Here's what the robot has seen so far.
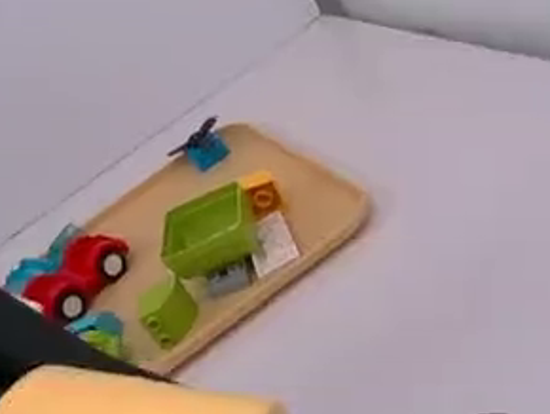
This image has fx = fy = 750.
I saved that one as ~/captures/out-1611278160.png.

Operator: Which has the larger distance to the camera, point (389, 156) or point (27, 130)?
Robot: point (27, 130)
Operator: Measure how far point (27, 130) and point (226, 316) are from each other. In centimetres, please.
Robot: around 39.6 centimeters
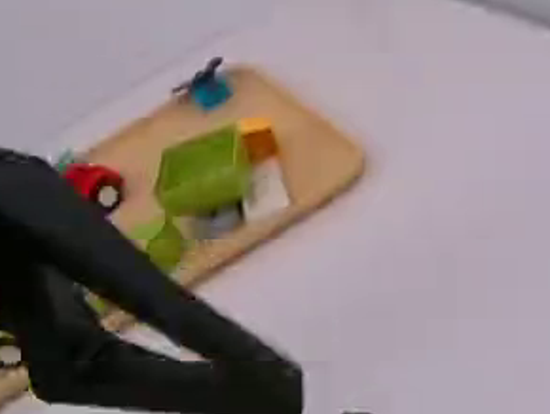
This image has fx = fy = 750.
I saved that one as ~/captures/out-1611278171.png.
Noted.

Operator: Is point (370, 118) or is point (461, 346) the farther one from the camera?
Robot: point (370, 118)
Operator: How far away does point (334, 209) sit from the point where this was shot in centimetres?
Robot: around 50.9 centimeters
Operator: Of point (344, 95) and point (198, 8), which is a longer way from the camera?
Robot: point (198, 8)
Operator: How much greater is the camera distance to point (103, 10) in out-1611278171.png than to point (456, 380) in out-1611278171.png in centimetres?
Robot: around 41.5 centimeters
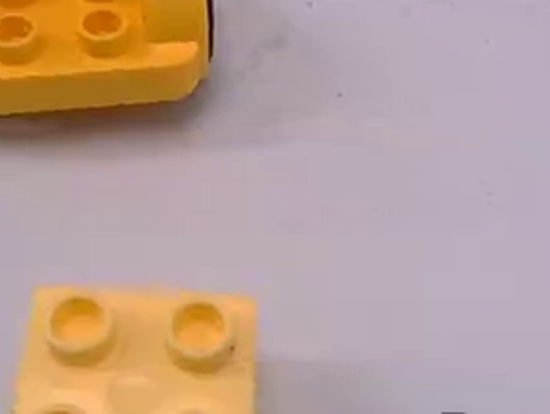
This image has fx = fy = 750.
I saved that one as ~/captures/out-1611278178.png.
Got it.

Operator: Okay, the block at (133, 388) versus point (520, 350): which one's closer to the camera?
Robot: the block at (133, 388)
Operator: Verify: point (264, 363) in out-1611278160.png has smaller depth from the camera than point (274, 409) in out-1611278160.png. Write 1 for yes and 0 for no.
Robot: 0
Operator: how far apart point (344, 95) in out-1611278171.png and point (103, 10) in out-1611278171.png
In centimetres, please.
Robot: around 31.1 centimeters
